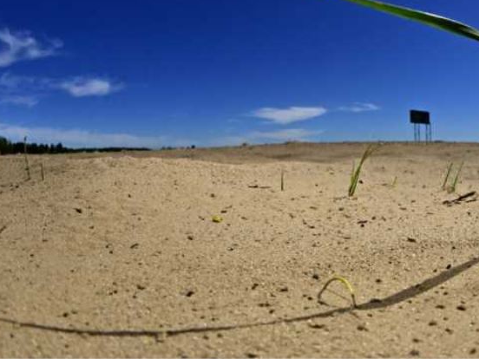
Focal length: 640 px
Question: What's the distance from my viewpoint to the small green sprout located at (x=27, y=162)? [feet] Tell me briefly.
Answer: Approximately 4.3 feet.

